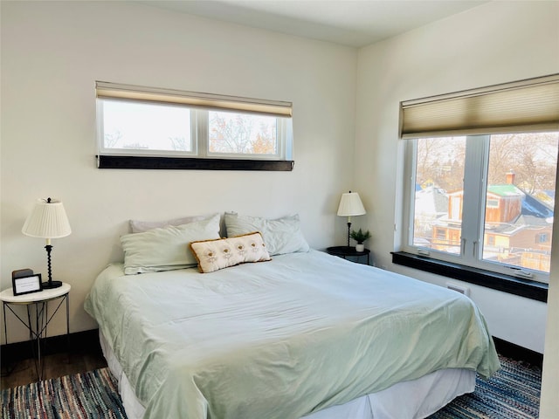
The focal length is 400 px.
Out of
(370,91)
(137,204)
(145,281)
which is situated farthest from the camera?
(370,91)

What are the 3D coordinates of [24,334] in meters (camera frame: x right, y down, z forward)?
(-1.83, 0.90, 2.85)

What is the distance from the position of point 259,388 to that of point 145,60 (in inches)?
103

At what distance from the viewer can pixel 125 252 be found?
293cm

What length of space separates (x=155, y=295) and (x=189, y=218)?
1.09m

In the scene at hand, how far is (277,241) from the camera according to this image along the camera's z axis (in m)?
3.48

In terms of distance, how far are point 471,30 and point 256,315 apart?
2755 mm

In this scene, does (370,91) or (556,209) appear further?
(370,91)

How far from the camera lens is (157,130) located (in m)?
3.33

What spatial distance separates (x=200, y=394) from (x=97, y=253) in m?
1.97

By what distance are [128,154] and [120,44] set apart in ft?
2.74

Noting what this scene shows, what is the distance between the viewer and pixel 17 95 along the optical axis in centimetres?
272

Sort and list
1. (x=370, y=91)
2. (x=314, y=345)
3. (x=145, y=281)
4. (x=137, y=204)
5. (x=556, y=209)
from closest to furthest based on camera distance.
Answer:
(x=556, y=209) → (x=314, y=345) → (x=145, y=281) → (x=137, y=204) → (x=370, y=91)

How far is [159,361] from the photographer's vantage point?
1.65m

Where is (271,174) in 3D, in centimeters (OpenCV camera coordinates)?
(-8, -34, 378)

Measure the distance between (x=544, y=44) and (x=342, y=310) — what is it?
2.26m

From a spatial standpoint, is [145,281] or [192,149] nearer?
[145,281]

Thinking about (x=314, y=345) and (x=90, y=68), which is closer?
(x=314, y=345)

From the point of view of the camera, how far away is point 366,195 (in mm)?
4172

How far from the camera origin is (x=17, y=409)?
2.23m

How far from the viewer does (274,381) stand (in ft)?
5.33

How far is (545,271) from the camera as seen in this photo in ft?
9.28

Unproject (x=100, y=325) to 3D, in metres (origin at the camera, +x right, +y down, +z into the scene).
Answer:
(-1.21, 0.78, 2.67)
